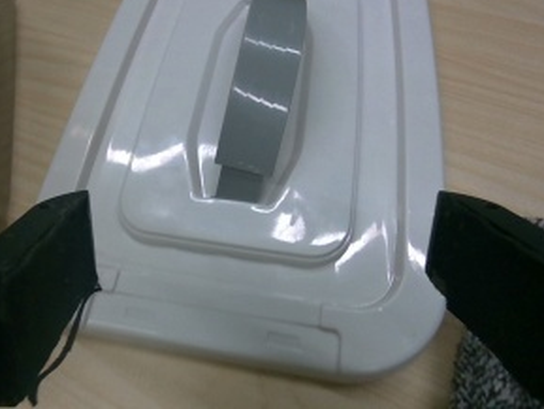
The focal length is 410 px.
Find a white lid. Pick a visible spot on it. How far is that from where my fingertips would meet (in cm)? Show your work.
Where the fingertips would meet: at (257, 206), depth ≈ 11.2 cm
White lid: at (260, 146), depth ≈ 16.4 cm
Forward = object depth - fingertip depth = 16.4 - 11.2 = 5.2 cm
Right of the fingertips ≈ 0.5 cm
Down from the fingertips ≈ -2.1 cm
Total distance = sqrt(forward^2 + right^2 + down^2) = sqrt(5.2^2 + 0.5^2 + (-2.1)^2) = 5.6 cm
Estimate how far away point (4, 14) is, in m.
0.251
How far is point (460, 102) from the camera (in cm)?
20.2
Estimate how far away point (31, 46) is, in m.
0.237
